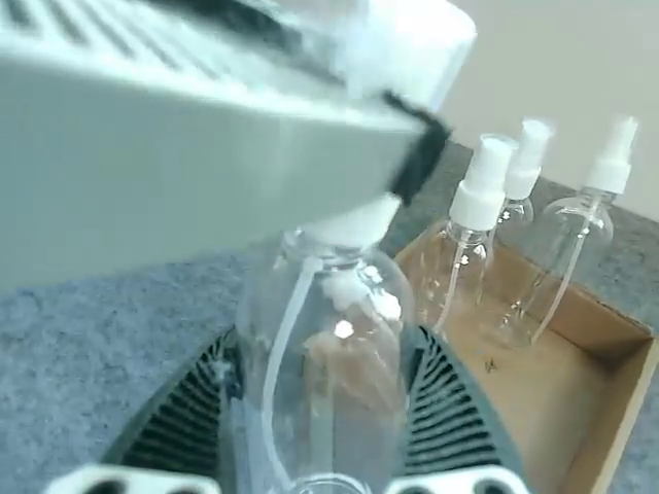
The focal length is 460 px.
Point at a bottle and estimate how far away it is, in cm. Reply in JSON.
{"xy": [570, 236], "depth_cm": 26.8}
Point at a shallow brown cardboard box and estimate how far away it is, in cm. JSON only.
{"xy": [566, 395], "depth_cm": 28.6}
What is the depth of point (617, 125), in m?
0.249
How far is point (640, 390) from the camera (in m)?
0.250
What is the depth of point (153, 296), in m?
0.303
